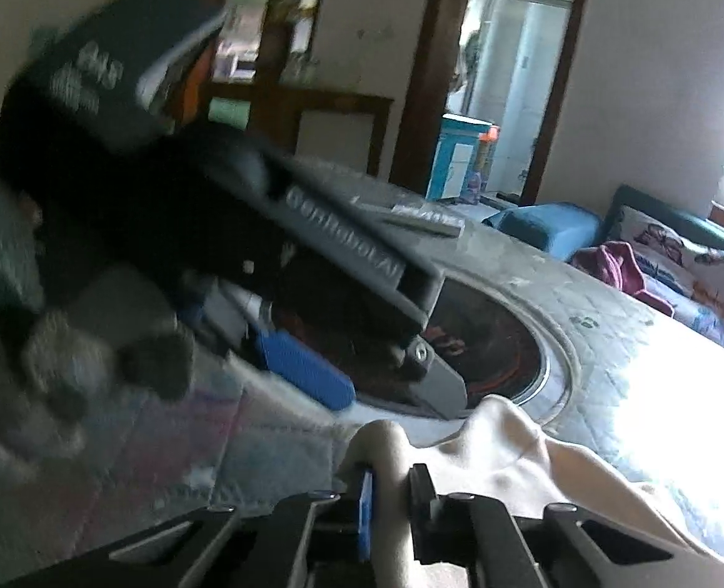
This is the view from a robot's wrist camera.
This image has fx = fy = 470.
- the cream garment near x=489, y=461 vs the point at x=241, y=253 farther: the cream garment near x=489, y=461
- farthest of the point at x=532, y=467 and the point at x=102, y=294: the point at x=532, y=467
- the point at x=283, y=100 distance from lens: 266.0 centimeters
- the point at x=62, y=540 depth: 14.9 centimeters
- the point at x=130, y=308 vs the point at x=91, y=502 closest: the point at x=130, y=308
